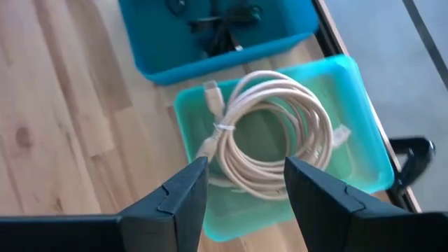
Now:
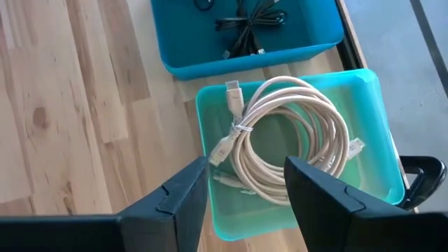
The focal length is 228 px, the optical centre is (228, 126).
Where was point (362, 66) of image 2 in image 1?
[341, 52]
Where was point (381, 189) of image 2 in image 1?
[372, 174]
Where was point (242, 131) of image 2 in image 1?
[224, 130]
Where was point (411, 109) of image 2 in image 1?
[405, 90]
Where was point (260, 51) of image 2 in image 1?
[237, 48]
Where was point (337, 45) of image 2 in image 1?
[314, 33]
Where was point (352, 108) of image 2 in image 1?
[336, 96]
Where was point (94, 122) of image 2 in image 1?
[79, 137]
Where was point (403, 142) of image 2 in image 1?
[400, 123]
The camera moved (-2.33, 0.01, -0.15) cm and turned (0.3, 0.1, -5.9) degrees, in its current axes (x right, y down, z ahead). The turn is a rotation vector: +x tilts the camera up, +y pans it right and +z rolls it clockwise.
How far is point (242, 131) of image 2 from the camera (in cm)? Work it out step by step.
In image 1: (224, 130)
Lens distortion: small
Without the rotation = (224, 130) rotated by (-0.3, -0.1, 5.9) degrees = (223, 131)
Parallax in x = 223 - 242 = -19 px
Pixels from centre = 223 - 228 = -5 px
Depth = (focal length × move right - pixels from centre × move ahead) / parallax = (228 × (-2.33) - (-5) × (-0.15)) / (-19) = (-531.24 - 0.75) / (-19) = -531.99 / (-19) = 28.0 cm
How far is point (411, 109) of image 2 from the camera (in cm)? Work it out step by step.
In image 1: (405, 90)
Lens distortion: small
Without the rotation = (405, 90) rotated by (-0.3, -0.1, 5.9) degrees = (407, 110)
Parallax in x = 407 - 411 = -4 px, too small to triangulate
Depth by eye ≈ 136.1 cm
